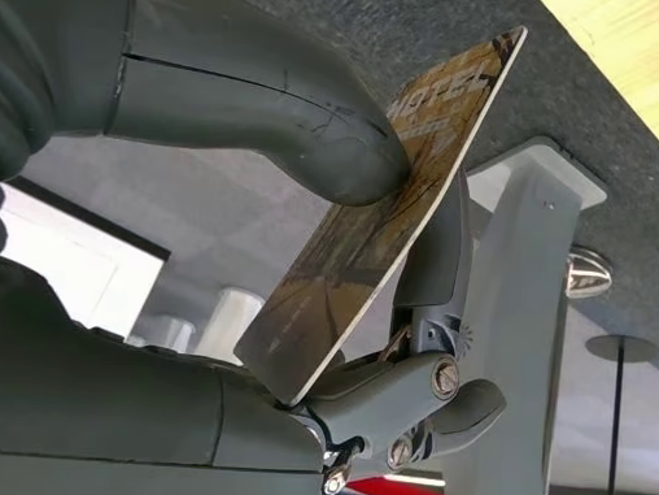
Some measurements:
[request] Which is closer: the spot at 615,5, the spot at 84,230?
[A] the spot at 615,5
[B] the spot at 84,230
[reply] A
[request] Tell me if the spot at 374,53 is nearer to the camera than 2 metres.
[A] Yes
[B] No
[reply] A
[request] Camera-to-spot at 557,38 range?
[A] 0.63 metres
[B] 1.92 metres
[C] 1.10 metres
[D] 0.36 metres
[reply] C
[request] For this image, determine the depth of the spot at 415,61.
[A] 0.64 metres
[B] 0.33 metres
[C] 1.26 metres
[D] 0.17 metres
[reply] C
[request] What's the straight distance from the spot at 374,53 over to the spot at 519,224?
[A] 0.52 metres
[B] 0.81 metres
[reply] A
